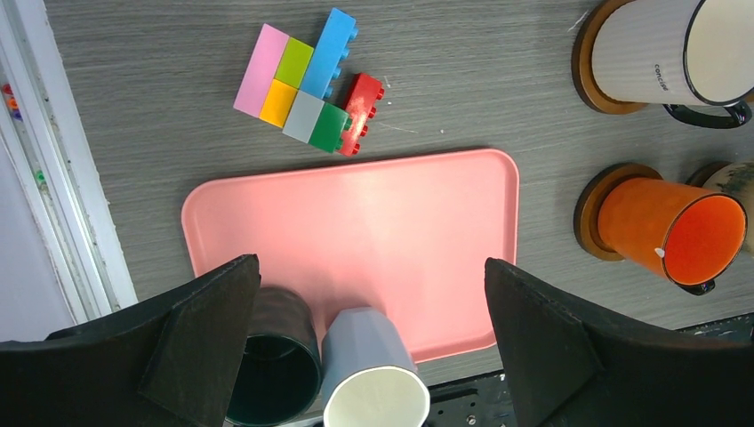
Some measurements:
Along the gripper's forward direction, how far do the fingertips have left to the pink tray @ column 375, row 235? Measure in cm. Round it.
14 centimeters from the fingertips.
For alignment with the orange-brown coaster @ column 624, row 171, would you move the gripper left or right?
The orange-brown coaster @ column 624, row 171? right.
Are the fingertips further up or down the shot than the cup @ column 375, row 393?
The fingertips are further up in the shot.
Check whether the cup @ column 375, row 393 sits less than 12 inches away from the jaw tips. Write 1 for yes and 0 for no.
1
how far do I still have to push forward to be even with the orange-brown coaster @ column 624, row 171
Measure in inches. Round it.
About 8 inches along the axis.
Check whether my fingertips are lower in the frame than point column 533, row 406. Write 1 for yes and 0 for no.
0.
